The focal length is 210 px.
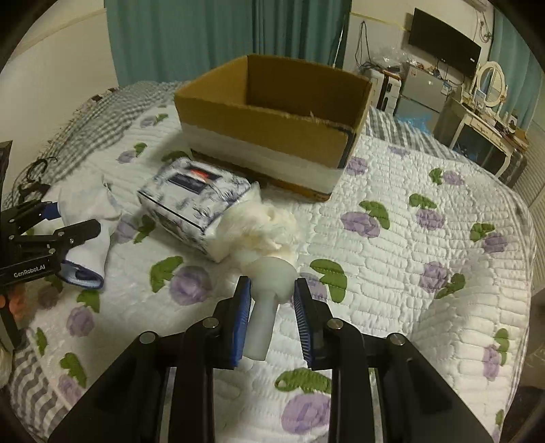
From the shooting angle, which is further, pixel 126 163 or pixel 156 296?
pixel 126 163

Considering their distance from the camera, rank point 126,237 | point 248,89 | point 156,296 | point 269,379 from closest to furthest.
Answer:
point 269,379 < point 156,296 < point 126,237 < point 248,89

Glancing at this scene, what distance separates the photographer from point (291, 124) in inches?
6.87

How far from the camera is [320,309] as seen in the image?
0.092 m

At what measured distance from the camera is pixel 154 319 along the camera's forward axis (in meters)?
0.154

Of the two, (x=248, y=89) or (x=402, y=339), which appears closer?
(x=402, y=339)

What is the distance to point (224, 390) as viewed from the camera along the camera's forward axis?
0.401 ft

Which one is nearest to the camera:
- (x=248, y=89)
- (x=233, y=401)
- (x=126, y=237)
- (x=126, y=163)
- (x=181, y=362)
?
(x=181, y=362)

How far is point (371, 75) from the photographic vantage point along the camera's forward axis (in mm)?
1145

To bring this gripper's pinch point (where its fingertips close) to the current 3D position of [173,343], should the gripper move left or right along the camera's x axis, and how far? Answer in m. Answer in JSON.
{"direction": "left", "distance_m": 0.041}

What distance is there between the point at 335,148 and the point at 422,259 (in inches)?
6.67

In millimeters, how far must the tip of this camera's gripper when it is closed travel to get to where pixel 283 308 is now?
60

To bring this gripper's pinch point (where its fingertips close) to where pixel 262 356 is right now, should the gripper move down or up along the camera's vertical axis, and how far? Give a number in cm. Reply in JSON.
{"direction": "down", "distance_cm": 2.9}

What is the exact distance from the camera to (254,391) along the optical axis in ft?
0.409

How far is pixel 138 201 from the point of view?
0.251 metres

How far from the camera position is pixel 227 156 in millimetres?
247

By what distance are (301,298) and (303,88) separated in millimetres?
338

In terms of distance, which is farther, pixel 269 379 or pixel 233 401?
pixel 269 379

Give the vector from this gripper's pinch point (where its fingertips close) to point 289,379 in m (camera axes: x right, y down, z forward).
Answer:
(0.013, 0.085, 0.008)

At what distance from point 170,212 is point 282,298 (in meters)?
0.132

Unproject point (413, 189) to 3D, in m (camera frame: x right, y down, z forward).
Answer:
(0.216, -0.059, 0.264)

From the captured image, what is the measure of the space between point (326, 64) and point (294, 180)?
2085 mm

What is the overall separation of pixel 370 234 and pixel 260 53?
2239 mm

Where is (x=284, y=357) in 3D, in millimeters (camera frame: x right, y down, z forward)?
(10, 107, 152)

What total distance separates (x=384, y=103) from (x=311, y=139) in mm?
1667

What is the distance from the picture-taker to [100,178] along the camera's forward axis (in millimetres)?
169

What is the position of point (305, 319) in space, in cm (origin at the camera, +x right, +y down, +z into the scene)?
(1.4, 3.9, 8.4)
